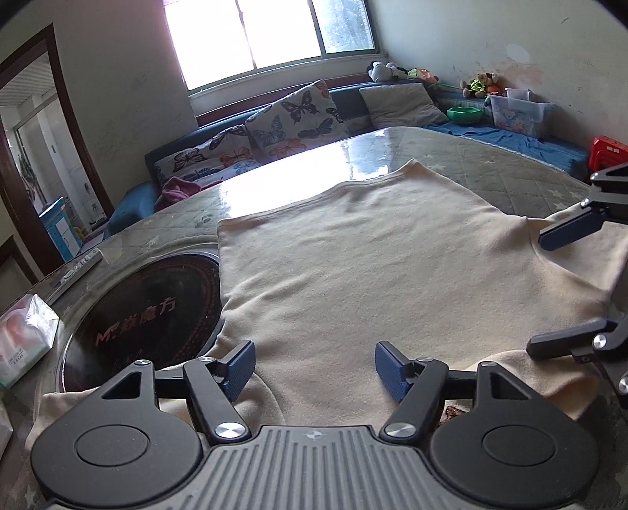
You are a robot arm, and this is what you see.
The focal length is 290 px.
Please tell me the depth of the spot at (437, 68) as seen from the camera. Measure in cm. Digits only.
190

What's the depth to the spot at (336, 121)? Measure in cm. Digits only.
173

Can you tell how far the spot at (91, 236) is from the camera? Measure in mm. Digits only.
2971

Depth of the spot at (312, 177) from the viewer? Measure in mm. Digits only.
434

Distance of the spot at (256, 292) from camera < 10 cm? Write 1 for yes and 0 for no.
0

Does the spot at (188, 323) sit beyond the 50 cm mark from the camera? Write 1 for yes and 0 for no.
0

